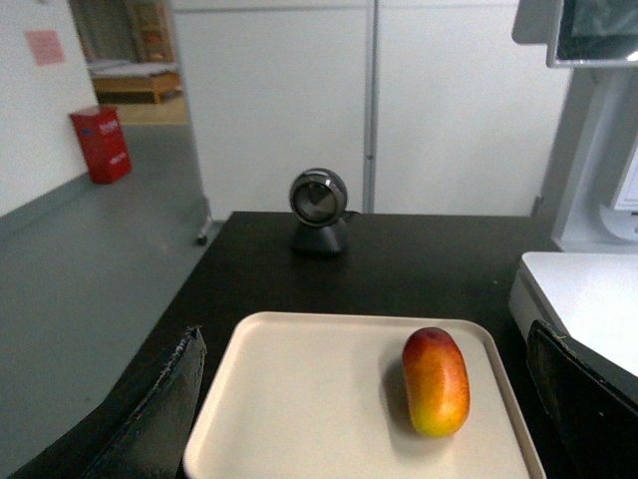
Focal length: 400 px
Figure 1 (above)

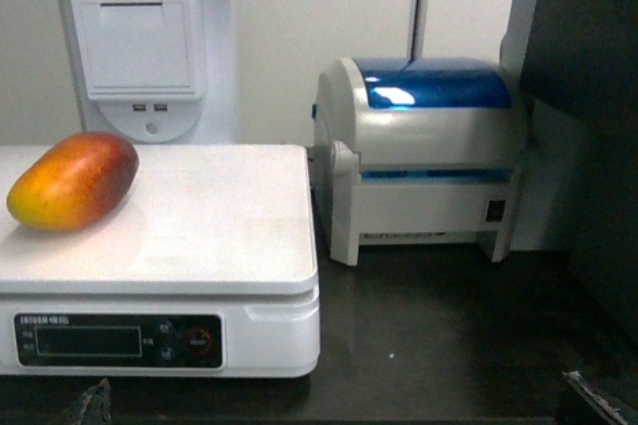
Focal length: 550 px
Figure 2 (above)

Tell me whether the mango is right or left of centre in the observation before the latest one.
right

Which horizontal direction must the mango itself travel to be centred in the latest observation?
right

